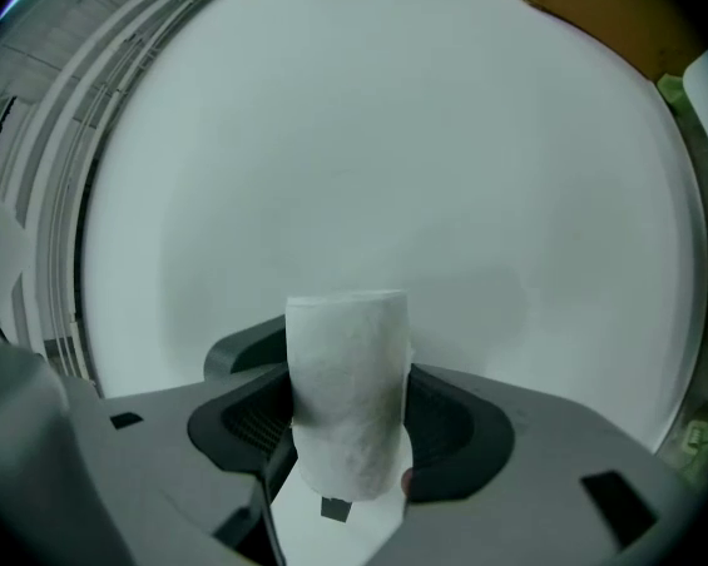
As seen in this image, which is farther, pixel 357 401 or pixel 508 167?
pixel 508 167

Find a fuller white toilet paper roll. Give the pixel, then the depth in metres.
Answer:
(350,386), 0.072 metres

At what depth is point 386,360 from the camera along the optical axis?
7.4 cm

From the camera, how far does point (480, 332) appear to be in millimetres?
154

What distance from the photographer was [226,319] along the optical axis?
186 millimetres

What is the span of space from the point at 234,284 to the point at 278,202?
10.0 cm

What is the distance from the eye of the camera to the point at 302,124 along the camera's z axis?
163mm

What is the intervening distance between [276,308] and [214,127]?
0.916 ft

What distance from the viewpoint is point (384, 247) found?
0.16m

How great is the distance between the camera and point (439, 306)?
6.21 inches

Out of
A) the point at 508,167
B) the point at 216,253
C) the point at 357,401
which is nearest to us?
the point at 357,401

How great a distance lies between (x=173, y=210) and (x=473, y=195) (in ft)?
1.23

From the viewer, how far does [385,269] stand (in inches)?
6.35

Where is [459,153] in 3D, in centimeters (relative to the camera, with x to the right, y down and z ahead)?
(10.3, -12.2, 14.5)

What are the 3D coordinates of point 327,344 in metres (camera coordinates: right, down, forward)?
(-0.010, 0.024, 0.070)

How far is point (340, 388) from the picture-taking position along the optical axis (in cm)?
7.2

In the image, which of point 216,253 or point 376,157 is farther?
point 216,253

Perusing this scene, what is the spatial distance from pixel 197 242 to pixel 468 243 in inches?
11.70
